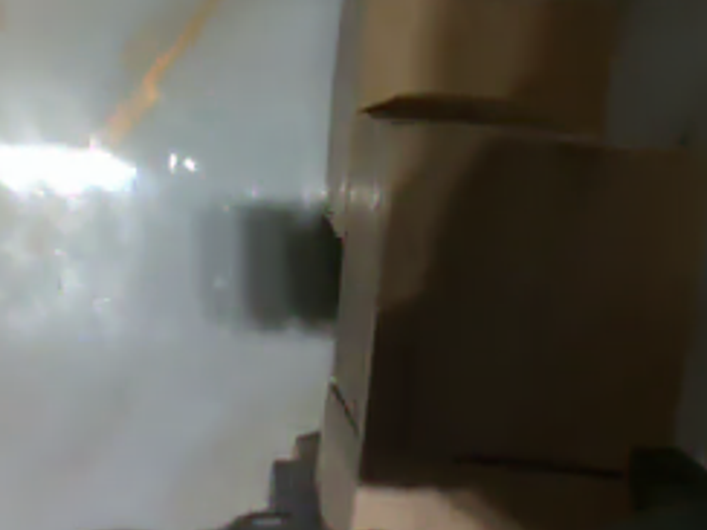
Range to the point at column 340, row 50, in m? Approximately 0.345 meters
between the point at column 523, row 91 and the point at column 496, row 470 which is further from camera The point at column 523, row 91
Between the point at column 496, row 30 and the point at column 398, row 317, which is further from where the shot was taken? The point at column 496, row 30
how far away is the point at column 592, row 311 from the camera in this shot
I need it in m. Approximately 0.251 meters
how far away is the point at column 311, row 369 from the camera in this shot
I need it in m. Approximately 0.366 meters
